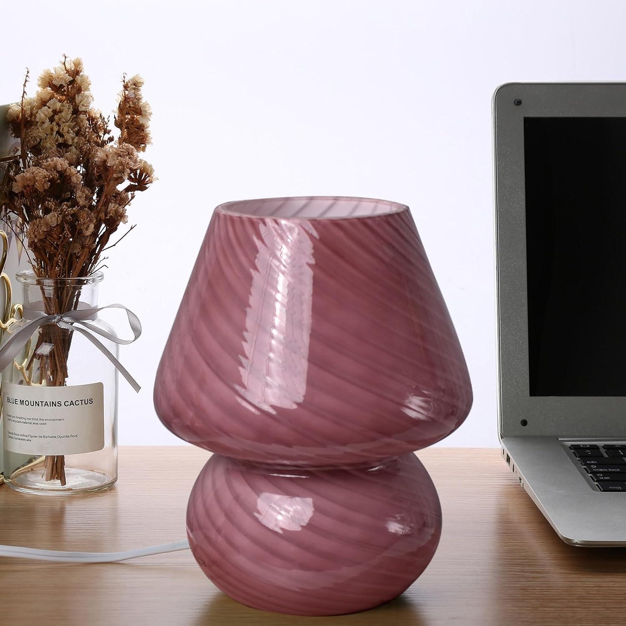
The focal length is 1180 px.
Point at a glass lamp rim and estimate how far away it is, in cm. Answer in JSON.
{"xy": [309, 218], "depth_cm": 56.0}
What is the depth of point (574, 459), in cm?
78.6
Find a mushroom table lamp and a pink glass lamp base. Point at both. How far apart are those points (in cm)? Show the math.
Mushroom table lamp: pixel (314, 400), depth ≈ 54.7 cm
Pink glass lamp base: pixel (313, 534), depth ≈ 57.0 cm
Offset in the image plane ≈ 6.6 cm
Depth offset = 57.0 − 54.7 = 2.3 cm
Total distance = √(offset in the image plane² + depth offset²) = √(6.6² + 2.3²) = 7.0 cm
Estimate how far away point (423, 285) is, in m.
0.584
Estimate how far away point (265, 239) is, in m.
0.564
